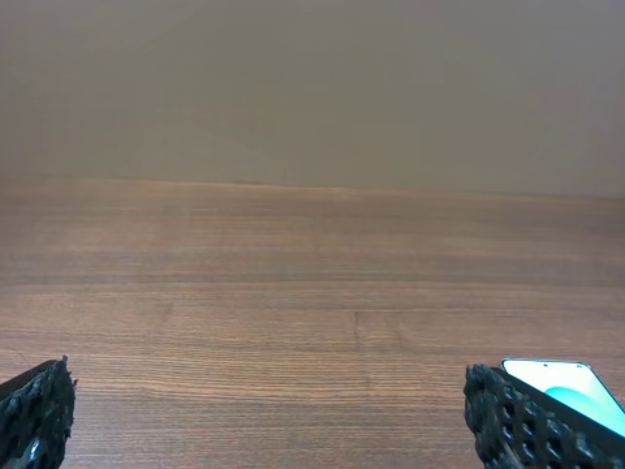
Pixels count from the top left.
**Question:** Would the gripper still be short of the phone after advancing 10 centimeters in the direction it points?
**Answer:** yes

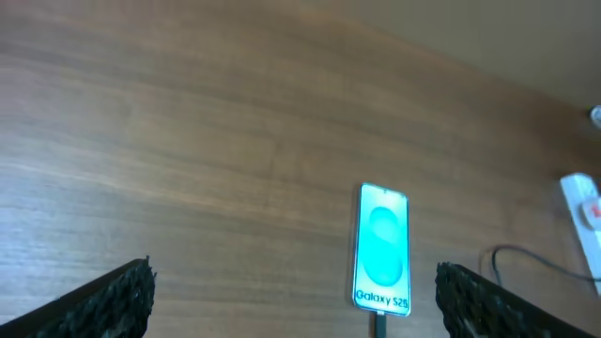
**Question:** Would the gripper still be short of the phone after advancing 10 centimeters in the direction it points?
**Answer:** yes

